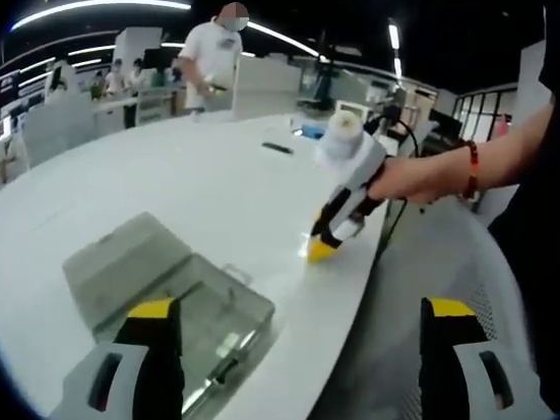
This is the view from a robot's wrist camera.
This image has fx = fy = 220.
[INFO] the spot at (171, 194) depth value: 0.41 m
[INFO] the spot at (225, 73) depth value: 1.22 m
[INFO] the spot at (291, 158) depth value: 0.67 m
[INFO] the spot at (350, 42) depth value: 3.67 m
